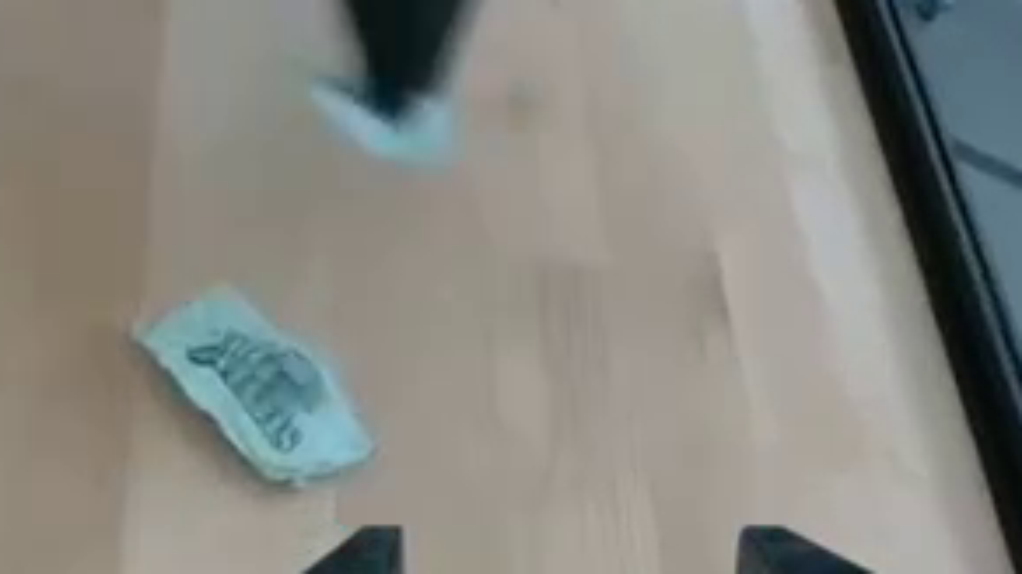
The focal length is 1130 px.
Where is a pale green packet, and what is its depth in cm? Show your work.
Pixel: (260, 383)
Edges: (189, 305), (342, 468)
Span in pixels = sqrt((342 - 189)^2 + (468 - 305)^2) = 224 px
True span ≈ 5.0 cm
Distance from the camera = focal length * true span / span in pixels = 1130 * 5.0 / 224 = 25.2 cm
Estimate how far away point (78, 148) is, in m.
0.26
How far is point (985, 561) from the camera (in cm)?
37.0
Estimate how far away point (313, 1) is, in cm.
32.1
